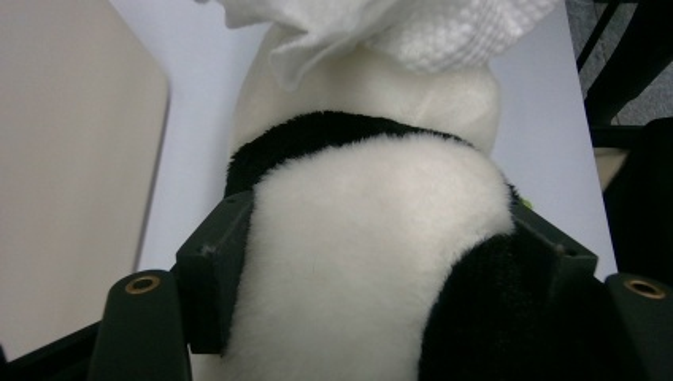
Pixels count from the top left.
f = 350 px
How far is the point at [210, 192] located from the point at [475, 305] in centimetres? Answer: 21.2 cm
is the camera less than 8 cm away from the point at [40, 230] Answer: no
Report the depth value at the point at [210, 192]. [centimetres] Answer: 24.5 cm
Depth to the point at [475, 305], please. [centimetres] Answer: 7.0 cm
In the actual world, the point at [40, 230] is how far from the point at [300, 262] in centimetres? Answer: 14.8 cm
